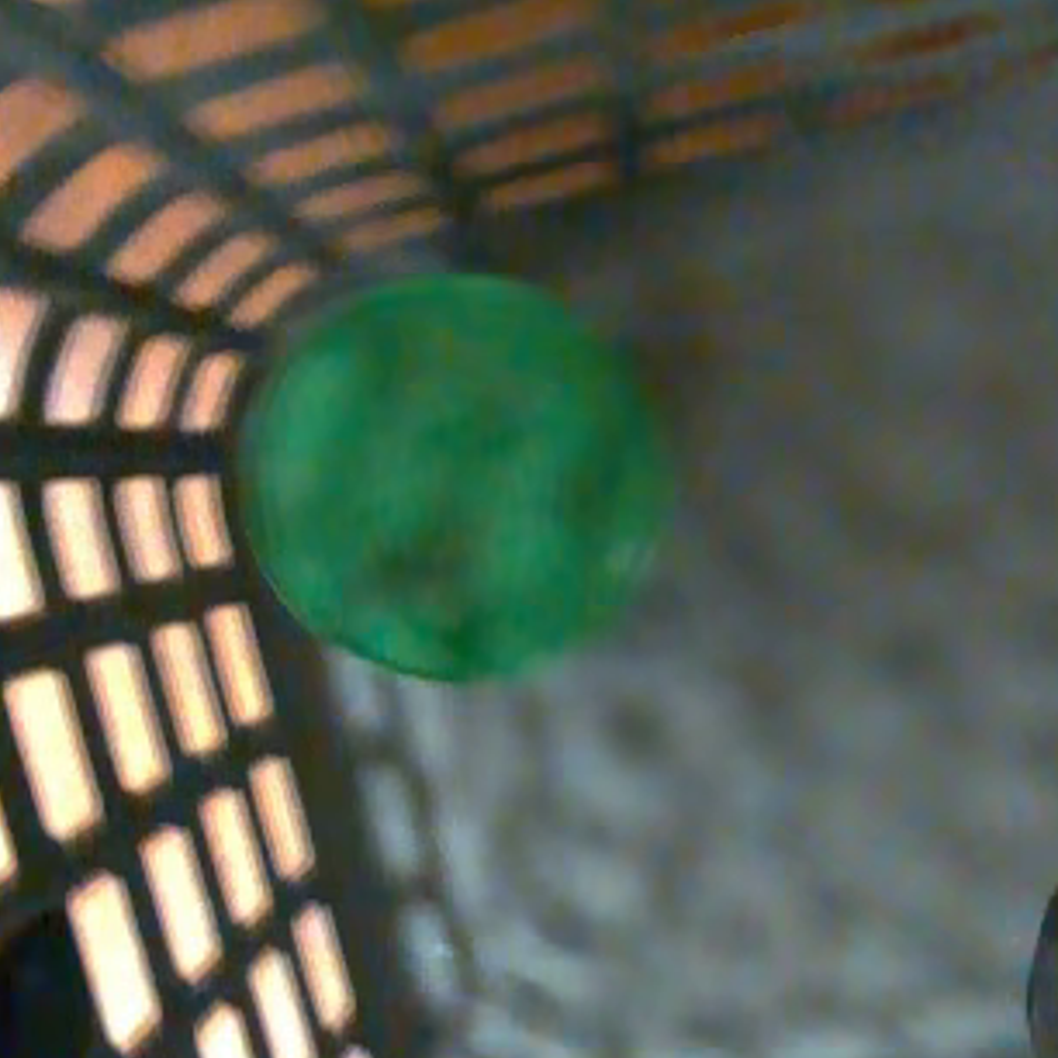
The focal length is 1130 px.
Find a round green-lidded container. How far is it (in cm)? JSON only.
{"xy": [451, 437], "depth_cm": 17.5}
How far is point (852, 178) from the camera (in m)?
0.242
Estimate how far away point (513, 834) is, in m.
0.267
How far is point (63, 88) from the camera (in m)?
0.139
